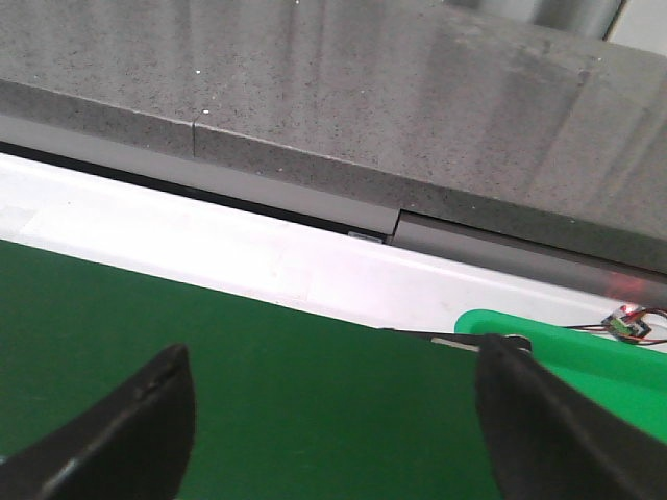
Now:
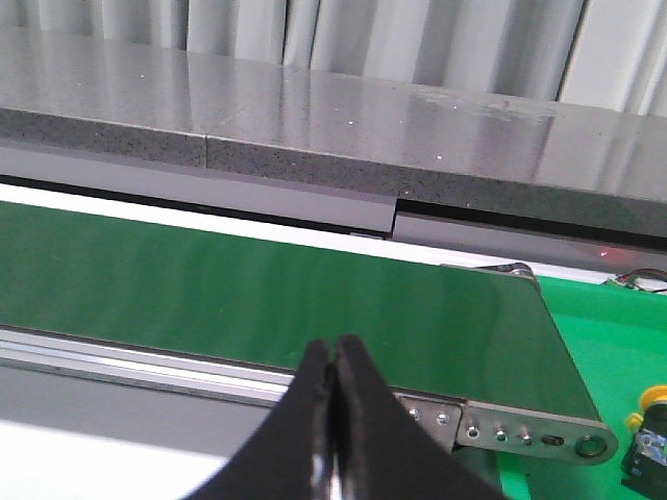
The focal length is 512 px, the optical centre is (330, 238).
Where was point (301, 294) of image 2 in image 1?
[278, 393]
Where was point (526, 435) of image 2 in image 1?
out of view
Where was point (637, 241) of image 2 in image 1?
[654, 272]
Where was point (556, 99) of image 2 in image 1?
[605, 36]
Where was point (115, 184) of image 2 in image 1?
[95, 159]
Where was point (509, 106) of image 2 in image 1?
[548, 52]
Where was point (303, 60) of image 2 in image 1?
out of view
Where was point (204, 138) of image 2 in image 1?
[191, 126]
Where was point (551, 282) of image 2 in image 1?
[552, 334]
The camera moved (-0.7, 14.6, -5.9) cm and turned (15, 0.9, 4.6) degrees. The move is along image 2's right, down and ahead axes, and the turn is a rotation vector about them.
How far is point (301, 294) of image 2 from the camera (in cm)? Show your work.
In image 1: (278, 393)
Lens distortion: small
With the camera's turn undone = (278, 393) rotated by (-15, -0.9, -4.6) degrees = (283, 561)
Disparity in y = 561 - 294 = 267 px
Pixels from centre = 561 - 238 = 323 px
Depth = (focal length · move down - pixels from centre · move ahead) / disparity = (512 · 14.6 - 323 · (-5.9)) / 267 = (7475.2 - (-1905.7)) / 267 = 9380.9 / 267 = 35.1 cm
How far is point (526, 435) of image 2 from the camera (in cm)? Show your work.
In image 1: out of view, so can't triangulate
Depth by eye ≈ 27.1 cm
